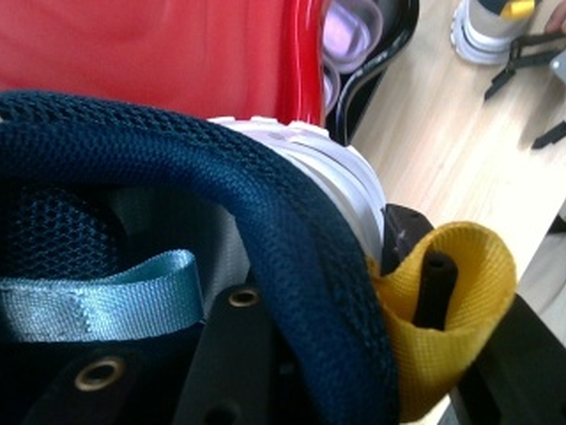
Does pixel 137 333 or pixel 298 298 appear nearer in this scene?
pixel 298 298

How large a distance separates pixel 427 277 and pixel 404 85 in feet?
1.471

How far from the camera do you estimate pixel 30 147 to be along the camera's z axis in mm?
69

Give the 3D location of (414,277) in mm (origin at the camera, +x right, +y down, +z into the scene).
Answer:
(26, 13, 75)

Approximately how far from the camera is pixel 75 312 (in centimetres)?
8.9

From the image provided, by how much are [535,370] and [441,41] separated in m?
0.493

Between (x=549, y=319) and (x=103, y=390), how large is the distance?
0.631 meters

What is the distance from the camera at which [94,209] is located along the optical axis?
3.41 inches

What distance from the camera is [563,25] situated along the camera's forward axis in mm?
368

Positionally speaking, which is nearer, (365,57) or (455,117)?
(365,57)

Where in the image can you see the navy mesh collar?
[202,177]

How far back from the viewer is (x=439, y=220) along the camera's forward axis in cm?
47.2

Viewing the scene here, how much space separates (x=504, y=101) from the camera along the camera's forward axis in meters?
0.447

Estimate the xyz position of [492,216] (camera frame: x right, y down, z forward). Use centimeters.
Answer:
(26.1, 0.5, 45.8)

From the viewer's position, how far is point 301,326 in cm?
6.3

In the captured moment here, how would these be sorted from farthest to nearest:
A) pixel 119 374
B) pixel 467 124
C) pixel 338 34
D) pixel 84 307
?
1. pixel 467 124
2. pixel 338 34
3. pixel 84 307
4. pixel 119 374

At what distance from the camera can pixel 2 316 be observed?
0.088 metres

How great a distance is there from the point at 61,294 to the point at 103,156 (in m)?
0.036
